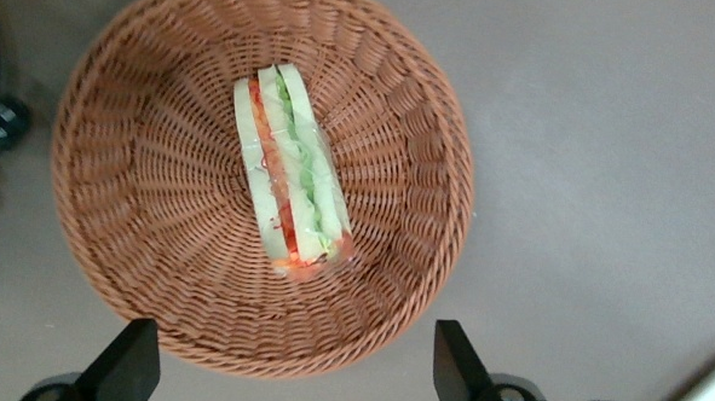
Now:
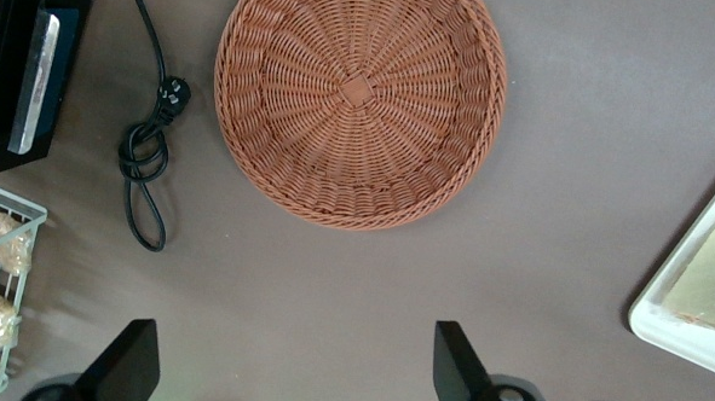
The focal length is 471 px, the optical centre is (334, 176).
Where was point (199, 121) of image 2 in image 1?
[37, 163]
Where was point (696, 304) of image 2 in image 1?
out of view
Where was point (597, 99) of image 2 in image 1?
[571, 258]
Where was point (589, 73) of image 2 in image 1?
[569, 224]
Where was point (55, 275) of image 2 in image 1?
out of view
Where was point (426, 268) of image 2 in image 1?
out of view
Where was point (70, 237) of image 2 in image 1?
out of view
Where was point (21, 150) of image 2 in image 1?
out of view
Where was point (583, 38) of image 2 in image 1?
[572, 179]
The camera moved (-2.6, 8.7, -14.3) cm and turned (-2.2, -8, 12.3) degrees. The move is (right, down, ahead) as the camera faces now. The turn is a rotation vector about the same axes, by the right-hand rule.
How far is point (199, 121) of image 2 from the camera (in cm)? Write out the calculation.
Same point in image 1: (37, 163)
Lens distortion: small
With the camera's turn undone = (37, 163) rotated by (2.2, 8, -12.3) degrees = (124, 199)
Parallax in y = 199 - 121 = 78 px
Pixels from centre = 199 - 176 = 23 px
Depth = (focal length * move down - pixels from centre * move ahead) / parallax = (471 * 8.7 - 23 * (-14.3)) / 78 = (4097.7 - (-328.9)) / 78 = 4426.6 / 78 = 56.8 cm
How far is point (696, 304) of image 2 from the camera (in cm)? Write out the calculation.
Same point in image 1: out of view, so can't triangulate
Depth by eye ~ 51.9 cm
